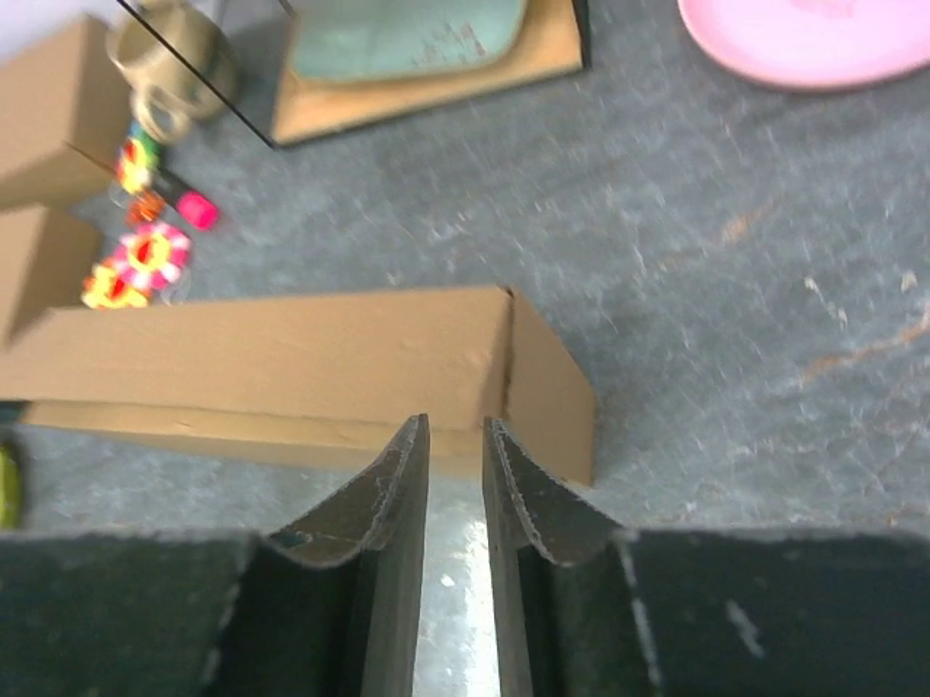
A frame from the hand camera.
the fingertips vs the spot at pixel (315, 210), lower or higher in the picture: Lower.
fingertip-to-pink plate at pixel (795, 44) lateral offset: 22.6 cm right.
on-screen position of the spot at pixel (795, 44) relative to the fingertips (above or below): Above.
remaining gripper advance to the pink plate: 31.6 cm.
